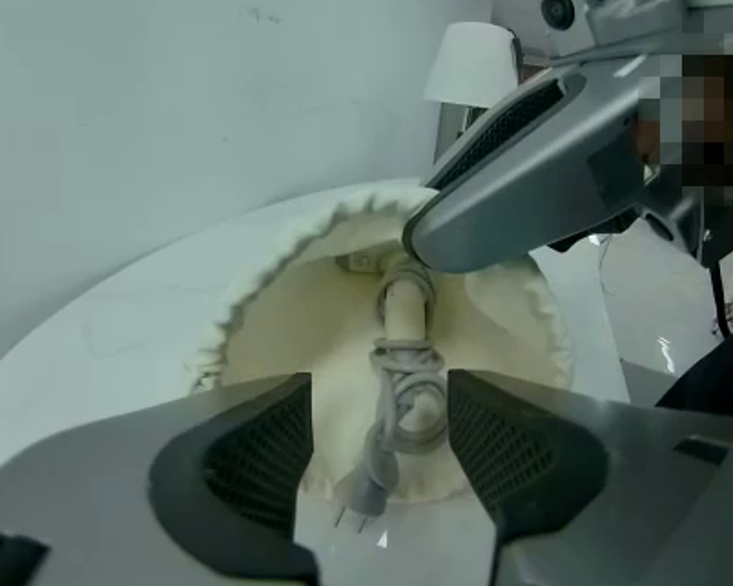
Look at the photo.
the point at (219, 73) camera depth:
28.0 centimetres
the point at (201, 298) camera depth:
26.9 centimetres
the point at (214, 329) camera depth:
10.4 centimetres
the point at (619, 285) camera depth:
121.1 centimetres
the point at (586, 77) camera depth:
7.2 centimetres
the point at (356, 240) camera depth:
11.7 centimetres
